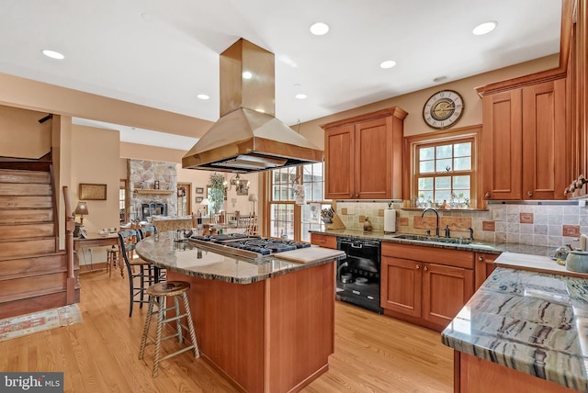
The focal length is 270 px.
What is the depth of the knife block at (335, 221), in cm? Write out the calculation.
Opposite edges: (325, 226), (345, 226)
Real size ≈ 30.9 cm
Size in pixels = 345 - 325 = 20 px
Depth = focal length · real size / size in pixels = 270 · 30.9 / 20 = 417.1 cm
